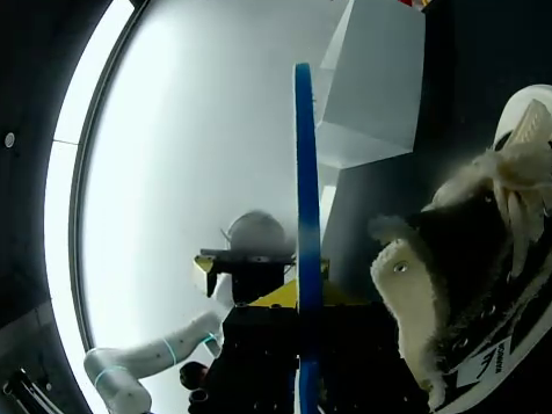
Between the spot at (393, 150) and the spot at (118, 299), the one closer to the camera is the spot at (393, 150).
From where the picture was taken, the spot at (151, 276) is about one hundred sixty-three centimetres away.
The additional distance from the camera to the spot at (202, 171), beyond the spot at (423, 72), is one hundred twenty-seven centimetres.
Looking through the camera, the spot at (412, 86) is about thirty centimetres away.
